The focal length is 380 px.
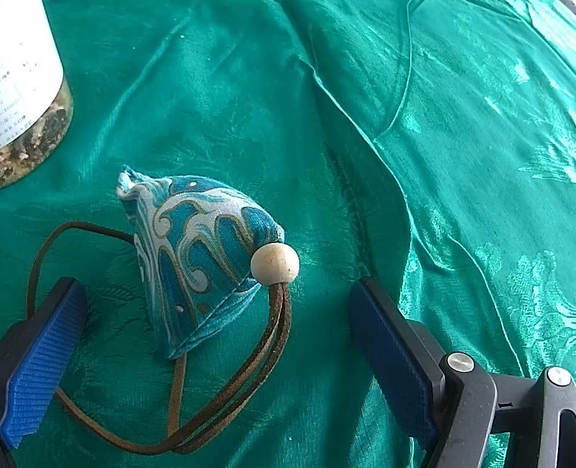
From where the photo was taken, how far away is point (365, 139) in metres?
0.14

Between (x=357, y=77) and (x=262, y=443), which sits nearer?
(x=262, y=443)

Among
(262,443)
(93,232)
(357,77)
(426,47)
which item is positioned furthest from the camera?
(426,47)

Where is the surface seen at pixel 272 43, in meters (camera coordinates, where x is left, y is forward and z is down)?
(0.006, 0.189, -0.102)

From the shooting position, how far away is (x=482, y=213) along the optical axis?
15.0 cm

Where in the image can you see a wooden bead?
(273, 263)

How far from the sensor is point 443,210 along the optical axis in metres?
0.15

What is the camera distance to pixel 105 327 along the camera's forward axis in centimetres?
10.7

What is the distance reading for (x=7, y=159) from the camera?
0.12m

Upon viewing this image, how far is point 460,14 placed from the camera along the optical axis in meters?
0.25

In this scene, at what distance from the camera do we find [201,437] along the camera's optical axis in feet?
0.30

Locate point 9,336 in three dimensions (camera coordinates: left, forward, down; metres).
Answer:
(0.064, 0.072, 0.027)

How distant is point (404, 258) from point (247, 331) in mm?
56

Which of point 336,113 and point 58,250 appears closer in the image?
point 58,250

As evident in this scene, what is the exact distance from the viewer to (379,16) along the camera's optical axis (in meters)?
0.22

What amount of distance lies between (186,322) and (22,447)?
0.07 m

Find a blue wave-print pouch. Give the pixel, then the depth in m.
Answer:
[201, 260], 0.085 m

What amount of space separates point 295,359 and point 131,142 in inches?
4.14

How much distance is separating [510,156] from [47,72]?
8.54 inches
